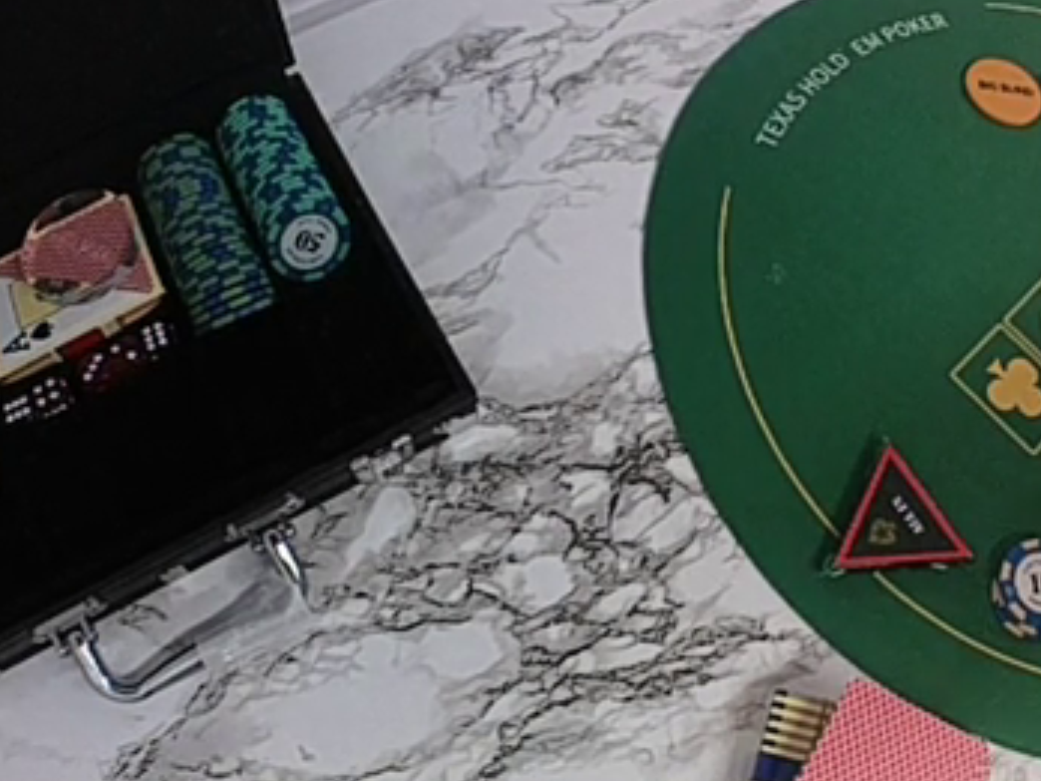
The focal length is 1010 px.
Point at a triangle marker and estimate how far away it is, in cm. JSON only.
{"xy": [898, 528], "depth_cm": 41.8}
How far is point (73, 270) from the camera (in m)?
0.410
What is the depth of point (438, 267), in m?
0.465
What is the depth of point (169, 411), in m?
0.402
